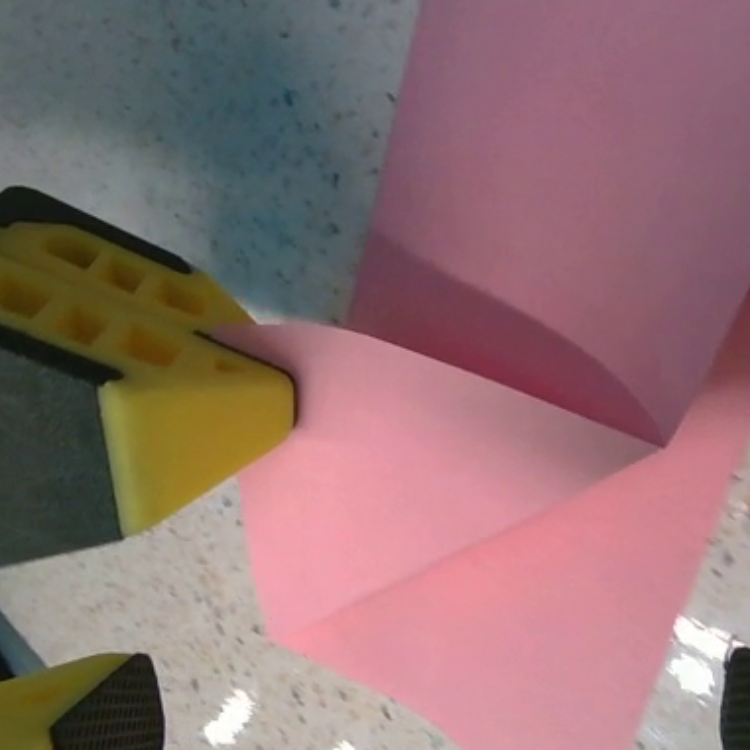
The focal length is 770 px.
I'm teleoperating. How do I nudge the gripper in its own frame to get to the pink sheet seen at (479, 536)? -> Right 0.008 metres, then down 0.022 metres, then forward 0.062 metres.
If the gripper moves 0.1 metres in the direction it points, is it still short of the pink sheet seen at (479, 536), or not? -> No.
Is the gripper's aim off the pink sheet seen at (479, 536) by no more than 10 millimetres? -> No.
